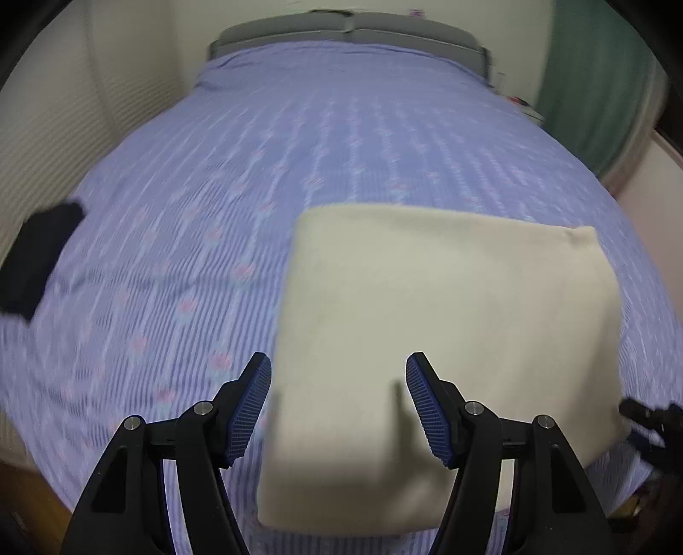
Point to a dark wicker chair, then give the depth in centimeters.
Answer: I'd need a view that shows the dark wicker chair, and this one doesn't.
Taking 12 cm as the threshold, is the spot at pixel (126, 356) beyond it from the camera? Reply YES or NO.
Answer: YES
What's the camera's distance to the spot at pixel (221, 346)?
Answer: The spot at pixel (221, 346) has a depth from the camera of 19.9 cm.
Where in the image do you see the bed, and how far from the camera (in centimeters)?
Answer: (299, 141), 39.0 cm
